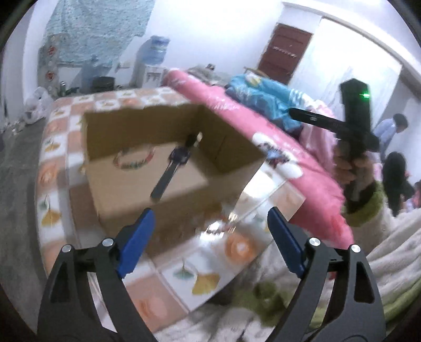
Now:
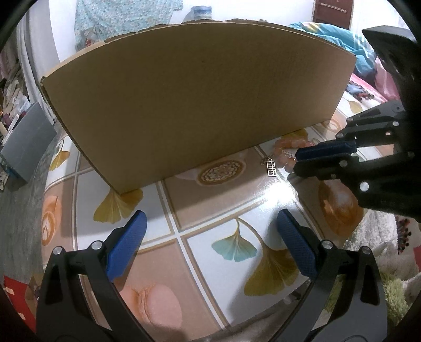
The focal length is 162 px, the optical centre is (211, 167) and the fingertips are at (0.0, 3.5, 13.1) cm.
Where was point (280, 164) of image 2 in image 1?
[203, 230]
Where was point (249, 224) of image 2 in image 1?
[189, 263]
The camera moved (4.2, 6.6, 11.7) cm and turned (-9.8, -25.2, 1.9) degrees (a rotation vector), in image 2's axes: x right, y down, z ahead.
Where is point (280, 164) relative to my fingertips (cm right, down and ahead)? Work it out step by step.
In image 1: (203, 230)
Lens distortion: too large to triangulate
Depth by eye ≈ 14.6 cm
Right of the camera ≈ 6.6 cm
Down from the camera ≈ -0.3 cm
Offset = (right, down, depth) − fingertips = (6.6, -0.3, 14.6) − (0.0, 3.5, 13.1) = (6.6, -3.8, 1.5) cm
Between the fingers? no
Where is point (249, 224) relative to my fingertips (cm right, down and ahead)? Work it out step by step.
In image 1: (189, 263)
Lens distortion: too large to triangulate
Depth by eye ≈ 11.4 cm
Right of the camera ≈ 2.9 cm
Down from the camera ≈ 4.3 cm
Offset = (right, down, depth) − fingertips = (2.9, 4.3, 11.4) − (0.0, 3.5, 13.1) = (2.9, 0.8, -1.7) cm
Between the fingers? maybe
